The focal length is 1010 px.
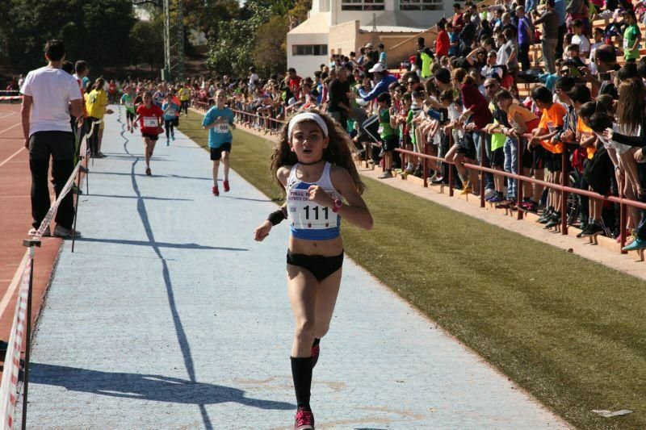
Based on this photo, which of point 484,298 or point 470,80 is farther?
point 470,80

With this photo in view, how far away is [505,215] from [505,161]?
851mm

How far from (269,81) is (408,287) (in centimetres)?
3408

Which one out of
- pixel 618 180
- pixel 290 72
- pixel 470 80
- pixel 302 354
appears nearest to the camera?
pixel 302 354

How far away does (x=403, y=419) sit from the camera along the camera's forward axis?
6.02 m

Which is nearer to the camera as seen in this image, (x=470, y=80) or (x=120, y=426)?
(x=120, y=426)

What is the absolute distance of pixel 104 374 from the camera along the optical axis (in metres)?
6.93

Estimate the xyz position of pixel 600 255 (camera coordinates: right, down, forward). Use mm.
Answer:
(3258, 474, 11828)

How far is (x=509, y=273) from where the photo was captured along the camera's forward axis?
10.9 meters

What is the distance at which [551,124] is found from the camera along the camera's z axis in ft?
44.8

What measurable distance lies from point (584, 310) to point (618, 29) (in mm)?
15209

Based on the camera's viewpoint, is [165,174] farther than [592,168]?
Yes

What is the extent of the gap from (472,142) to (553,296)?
795 cm

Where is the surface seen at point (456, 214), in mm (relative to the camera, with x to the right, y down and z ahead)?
(2126, -13, 16016)

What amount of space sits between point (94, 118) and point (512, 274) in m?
16.0

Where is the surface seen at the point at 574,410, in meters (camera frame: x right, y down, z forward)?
(1.53, 1.18, 6.11)

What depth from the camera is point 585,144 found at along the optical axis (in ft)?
40.2

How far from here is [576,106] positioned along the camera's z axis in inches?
495

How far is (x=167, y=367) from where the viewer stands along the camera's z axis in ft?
23.4

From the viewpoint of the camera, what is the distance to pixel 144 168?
24.7 metres

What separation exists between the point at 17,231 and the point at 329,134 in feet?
28.1

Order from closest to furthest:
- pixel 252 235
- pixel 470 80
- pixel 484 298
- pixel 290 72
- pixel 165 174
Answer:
pixel 484 298
pixel 252 235
pixel 470 80
pixel 165 174
pixel 290 72

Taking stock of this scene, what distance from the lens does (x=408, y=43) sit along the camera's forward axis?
47.8 m
